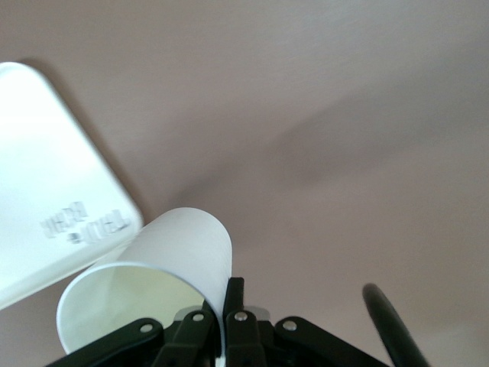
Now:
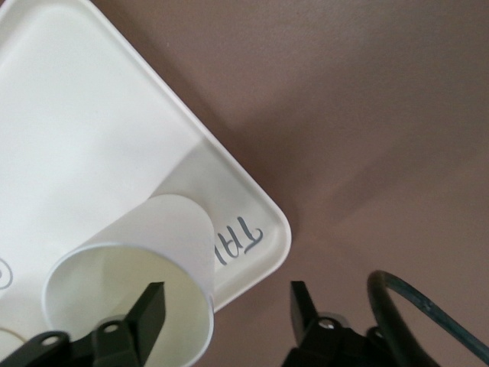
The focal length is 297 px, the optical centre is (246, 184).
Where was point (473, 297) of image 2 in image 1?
[258, 290]
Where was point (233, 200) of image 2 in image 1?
[113, 199]
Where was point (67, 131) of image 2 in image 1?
[21, 137]
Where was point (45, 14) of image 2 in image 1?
[17, 74]
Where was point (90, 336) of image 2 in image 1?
on the gripper
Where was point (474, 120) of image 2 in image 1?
[256, 184]
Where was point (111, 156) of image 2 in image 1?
[44, 157]
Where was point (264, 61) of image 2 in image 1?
[138, 125]
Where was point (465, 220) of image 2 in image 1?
[252, 241]
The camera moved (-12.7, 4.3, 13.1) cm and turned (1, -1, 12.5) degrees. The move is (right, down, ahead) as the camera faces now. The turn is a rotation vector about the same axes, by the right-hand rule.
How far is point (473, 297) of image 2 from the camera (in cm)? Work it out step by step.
Match in image 1: (258, 290)
Lens distortion: small
Corrected for the turn = (258, 290) rotated by (-1, 1, -12.5) degrees = (287, 290)
Shift in x = 287 - 473 = -186 px
Pixels from centre = 287 - 246 = 41 px
Depth = (focal length * move right - pixels from centre * move ahead) / shift = (297 * (-12.7) - 41 * 13.1) / (-186) = (-3771.9 - 537.1) / (-186) = -4309 / (-186) = 23.2 cm
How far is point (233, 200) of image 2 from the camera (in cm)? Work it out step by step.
Match in image 1: (113, 199)
Lens distortion: small
Corrected for the turn = (113, 199) rotated by (-1, 1, -12.5) degrees = (126, 232)
Shift in x = 126 - 233 = -107 px
Pixels from centre = 126 - 246 = -120 px
Depth = (focal length * move right - pixels from centre * move ahead) / shift = (297 * (-12.7) - (-120) * 13.1) / (-107) = (-3771.9 - (-1572)) / (-107) = -2199.9 / (-107) = 20.6 cm
